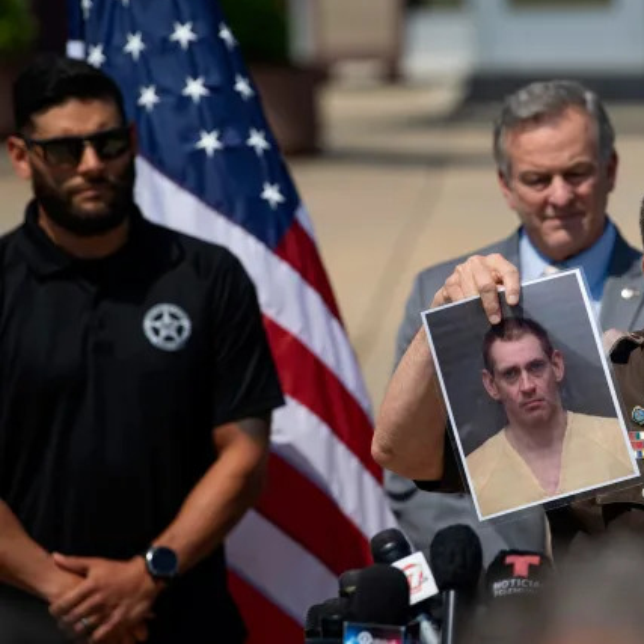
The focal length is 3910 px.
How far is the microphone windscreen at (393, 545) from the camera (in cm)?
552.0
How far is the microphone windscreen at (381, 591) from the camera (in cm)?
490.2
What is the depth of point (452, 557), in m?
5.094
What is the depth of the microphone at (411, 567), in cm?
539.6
